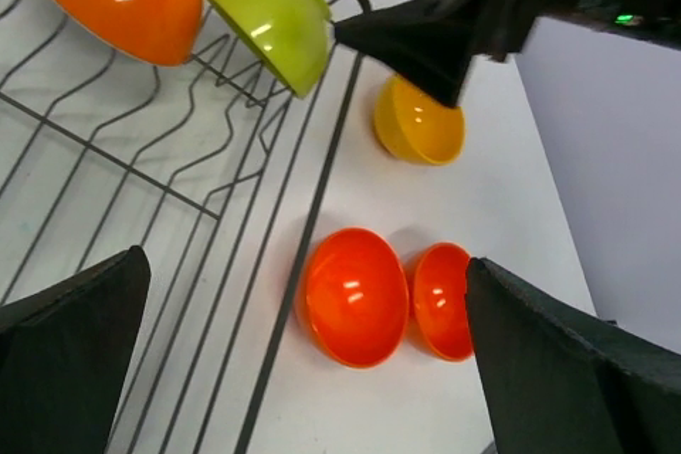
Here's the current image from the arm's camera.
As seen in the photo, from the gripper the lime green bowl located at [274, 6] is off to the left.
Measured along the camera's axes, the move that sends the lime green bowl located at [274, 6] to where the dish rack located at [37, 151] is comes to 15.6 centimeters left, 9.6 centimeters down and 0.4 centimeters back.
